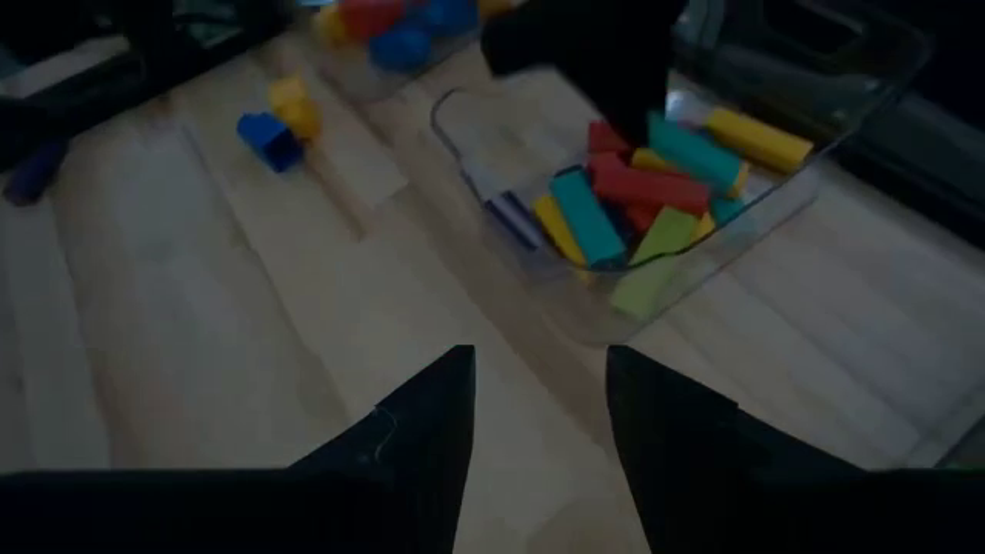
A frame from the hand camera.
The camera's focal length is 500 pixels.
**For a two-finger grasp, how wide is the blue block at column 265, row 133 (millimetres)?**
34 millimetres

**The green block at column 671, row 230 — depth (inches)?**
12.7 inches

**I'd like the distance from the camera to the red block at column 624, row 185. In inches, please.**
13.5 inches

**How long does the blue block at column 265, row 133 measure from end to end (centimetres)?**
5.9 centimetres

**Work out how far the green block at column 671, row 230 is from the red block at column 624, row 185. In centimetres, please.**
4.7 centimetres

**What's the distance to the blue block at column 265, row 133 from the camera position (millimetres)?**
428 millimetres

